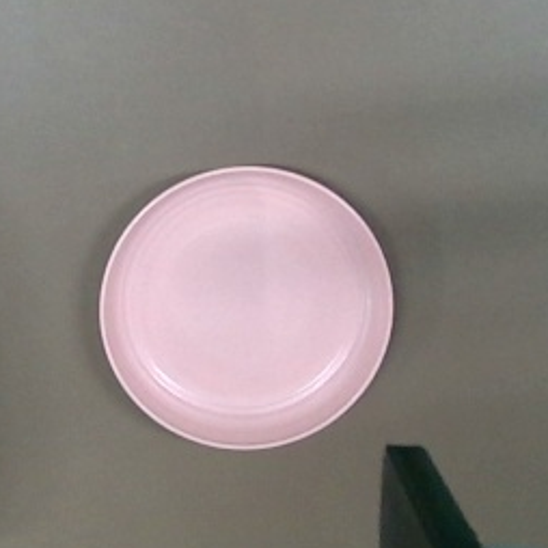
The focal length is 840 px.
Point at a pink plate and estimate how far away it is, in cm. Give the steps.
Location: (249, 294)
Edges: (100, 307), (391, 307)
Apparent span = 391 - 100 = 291 px
Physical span: about 20.1 cm
Distance from the camera = focal length * physical span / apparent span = 840 * 20.1 / 291 = 58.0 cm
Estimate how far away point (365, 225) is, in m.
0.561
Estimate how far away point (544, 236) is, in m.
0.584
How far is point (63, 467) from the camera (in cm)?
60.3
